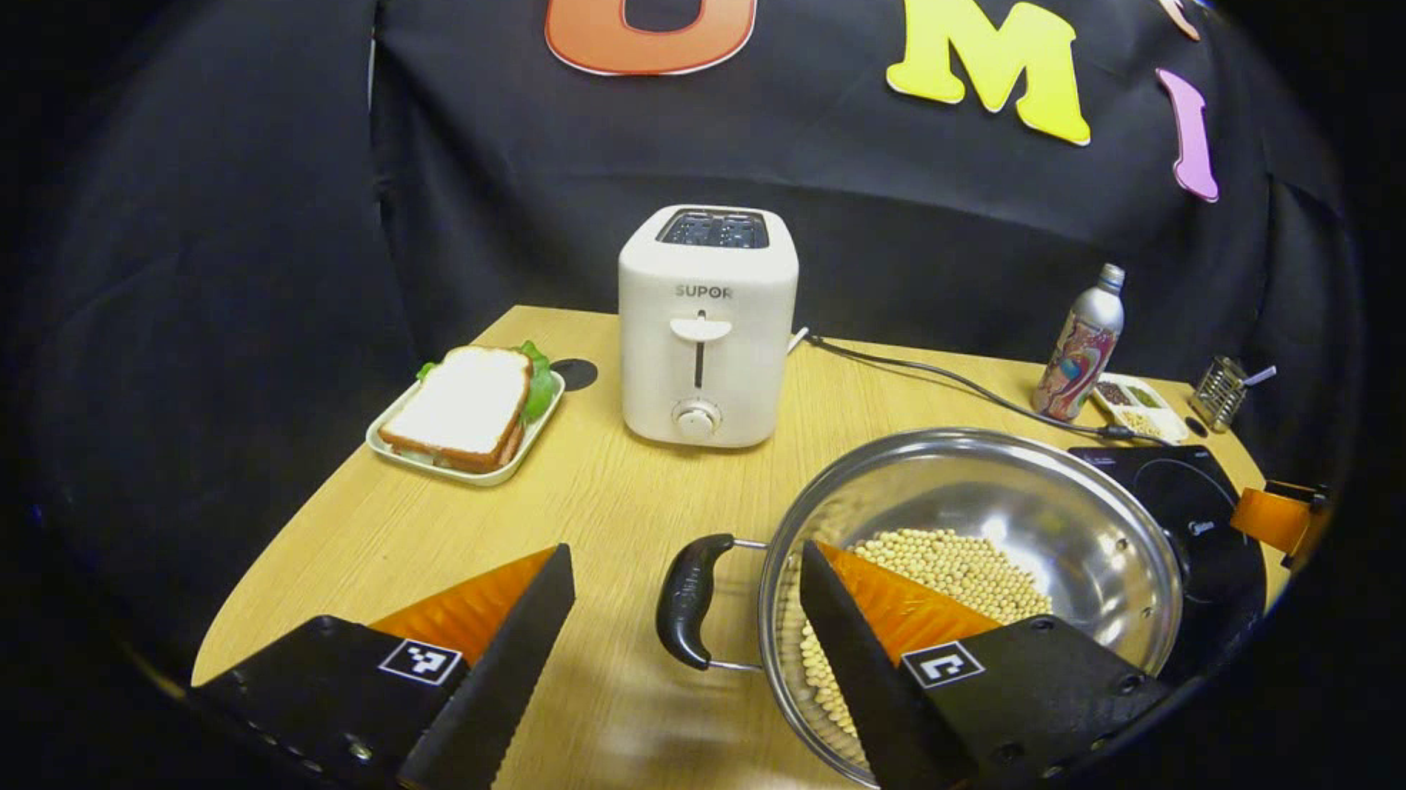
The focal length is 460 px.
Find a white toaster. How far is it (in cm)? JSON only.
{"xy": [708, 265], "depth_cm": 27.0}
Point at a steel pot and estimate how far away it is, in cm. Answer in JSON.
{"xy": [993, 486], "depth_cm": 23.9}
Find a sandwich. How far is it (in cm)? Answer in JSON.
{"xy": [459, 425], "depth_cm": 28.7}
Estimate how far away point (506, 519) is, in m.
0.261
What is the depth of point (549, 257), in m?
0.572
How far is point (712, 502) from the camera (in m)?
0.292
